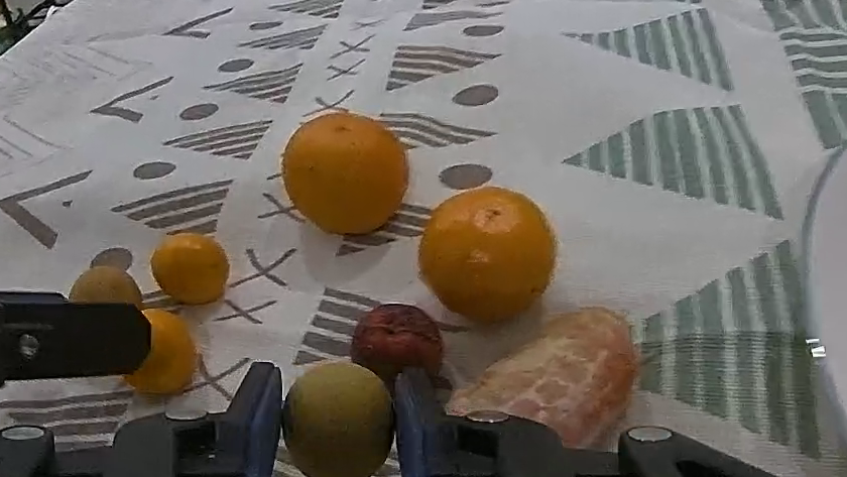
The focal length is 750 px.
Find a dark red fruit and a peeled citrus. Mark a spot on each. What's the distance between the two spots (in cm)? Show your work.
Dark red fruit: pixel (397, 340), depth ≈ 17.9 cm
Peeled citrus: pixel (555, 373), depth ≈ 16.1 cm
Offset across the image ≈ 3.5 cm
Depth offset = 17.9 - 16.1 = 1.8 cm
Distance = √(offset across the image² + depth offset²) = √(3.5² + 1.8²) = 3.9 cm
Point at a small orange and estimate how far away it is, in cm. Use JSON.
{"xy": [164, 354], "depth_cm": 19.5}
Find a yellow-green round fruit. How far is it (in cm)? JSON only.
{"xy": [336, 426], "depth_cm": 11.6}
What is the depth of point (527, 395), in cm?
15.8
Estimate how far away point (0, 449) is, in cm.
8.0
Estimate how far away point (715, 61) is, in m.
0.278
